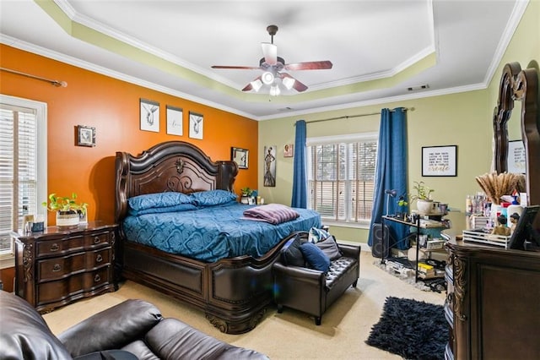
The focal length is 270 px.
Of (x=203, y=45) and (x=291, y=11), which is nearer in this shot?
(x=291, y=11)

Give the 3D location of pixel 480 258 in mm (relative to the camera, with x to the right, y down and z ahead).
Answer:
(1112, 412, 1402)

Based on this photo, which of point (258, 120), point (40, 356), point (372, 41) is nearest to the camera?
point (40, 356)

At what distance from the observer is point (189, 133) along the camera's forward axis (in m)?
4.90

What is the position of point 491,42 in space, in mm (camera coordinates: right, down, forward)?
(2365, -1464, 2836)

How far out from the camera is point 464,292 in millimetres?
1439

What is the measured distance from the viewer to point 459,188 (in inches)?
168

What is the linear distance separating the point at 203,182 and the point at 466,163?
4430 mm

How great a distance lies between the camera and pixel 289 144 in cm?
602

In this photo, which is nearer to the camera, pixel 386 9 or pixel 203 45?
pixel 386 9

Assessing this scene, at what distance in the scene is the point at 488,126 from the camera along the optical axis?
4.06 m

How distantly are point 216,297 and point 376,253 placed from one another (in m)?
3.19

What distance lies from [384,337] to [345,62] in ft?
11.6

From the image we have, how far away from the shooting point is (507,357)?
1363 mm

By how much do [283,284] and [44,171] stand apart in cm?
309

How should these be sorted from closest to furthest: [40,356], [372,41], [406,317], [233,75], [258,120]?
[40,356] < [406,317] < [372,41] < [233,75] < [258,120]

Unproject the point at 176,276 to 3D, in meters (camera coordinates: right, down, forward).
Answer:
(-1.00, 1.04, 2.85)

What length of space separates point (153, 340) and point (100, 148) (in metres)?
3.17

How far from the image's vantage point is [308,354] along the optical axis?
2.13 metres

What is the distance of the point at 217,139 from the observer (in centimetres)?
545

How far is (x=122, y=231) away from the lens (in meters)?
3.61

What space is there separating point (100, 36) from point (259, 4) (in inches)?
76.5
